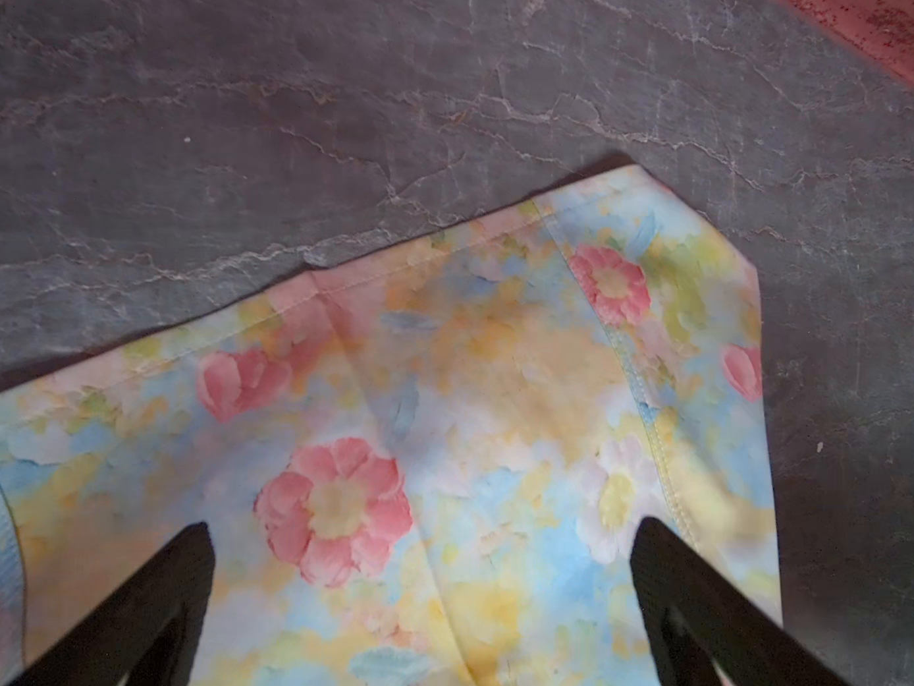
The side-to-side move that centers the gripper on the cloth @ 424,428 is 0.1 centimetres to the right.
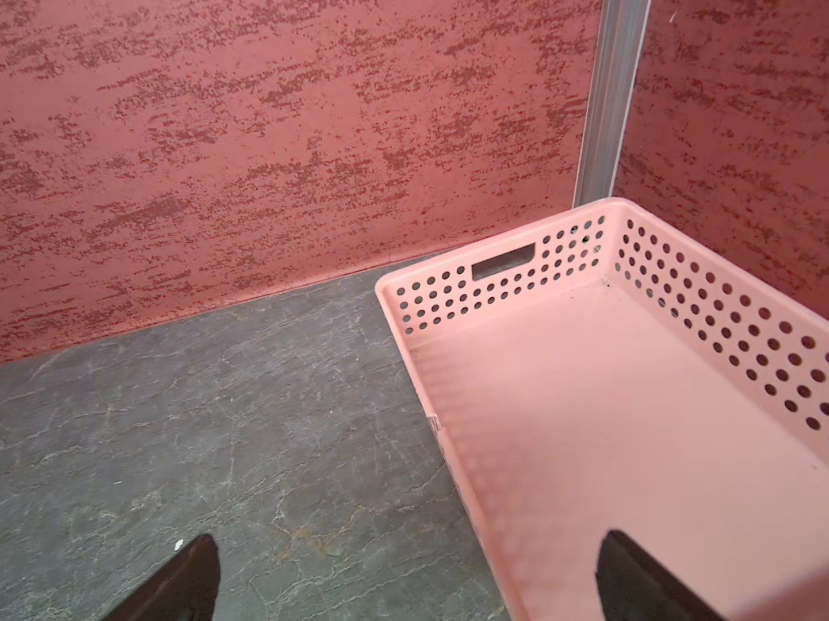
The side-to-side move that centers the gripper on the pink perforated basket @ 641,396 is 19.5 centimetres to the right.
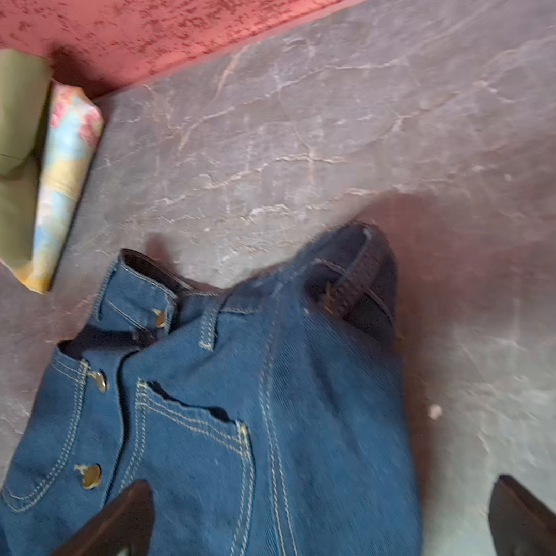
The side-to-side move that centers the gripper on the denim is 3.8 centimetres to the left.
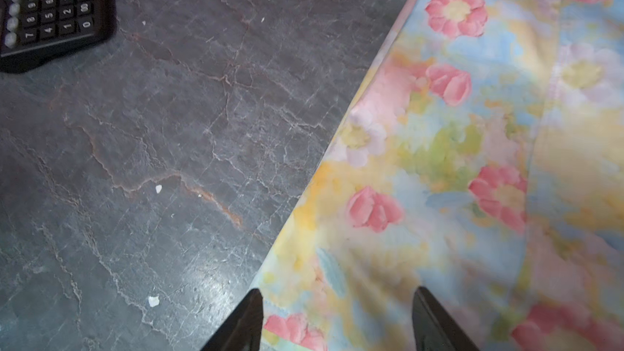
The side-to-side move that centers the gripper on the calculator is 30.9 centimetres to the left.
